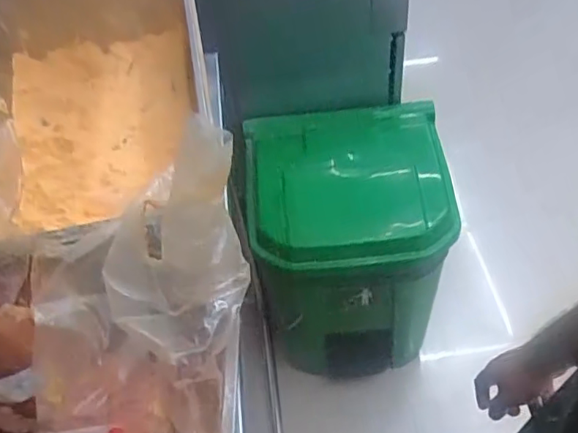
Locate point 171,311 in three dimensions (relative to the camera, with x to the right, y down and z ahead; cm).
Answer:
(-9.9, 8.0, 49.5)

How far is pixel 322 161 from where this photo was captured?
1.276 metres

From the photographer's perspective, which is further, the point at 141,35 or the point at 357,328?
the point at 357,328

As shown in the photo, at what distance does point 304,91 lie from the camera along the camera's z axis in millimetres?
1272

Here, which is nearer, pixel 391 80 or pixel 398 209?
pixel 391 80

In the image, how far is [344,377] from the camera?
153.5 centimetres

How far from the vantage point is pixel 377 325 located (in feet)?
4.510

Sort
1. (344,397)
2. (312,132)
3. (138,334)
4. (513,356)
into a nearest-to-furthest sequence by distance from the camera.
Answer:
(138,334), (513,356), (312,132), (344,397)

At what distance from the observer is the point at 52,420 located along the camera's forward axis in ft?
1.593

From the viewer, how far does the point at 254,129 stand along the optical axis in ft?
4.170

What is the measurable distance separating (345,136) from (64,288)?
31.85 inches

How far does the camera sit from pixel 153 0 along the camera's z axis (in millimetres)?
888

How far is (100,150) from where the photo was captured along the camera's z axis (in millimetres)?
813

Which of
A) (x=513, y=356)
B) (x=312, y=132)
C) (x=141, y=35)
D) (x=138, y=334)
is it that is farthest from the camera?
(x=312, y=132)

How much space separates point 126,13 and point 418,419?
1.266m

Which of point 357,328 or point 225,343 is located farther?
point 357,328

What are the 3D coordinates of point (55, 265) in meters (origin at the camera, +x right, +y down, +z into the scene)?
(-0.195, 0.042, 0.498)

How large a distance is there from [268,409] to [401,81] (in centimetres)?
80.2

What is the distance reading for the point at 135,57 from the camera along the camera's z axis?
0.945 metres

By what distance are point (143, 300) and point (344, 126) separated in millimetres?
804

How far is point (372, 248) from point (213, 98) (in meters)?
0.387

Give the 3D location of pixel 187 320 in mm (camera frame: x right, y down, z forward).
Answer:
(-85, 88, 494)

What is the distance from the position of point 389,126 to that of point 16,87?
2.261ft
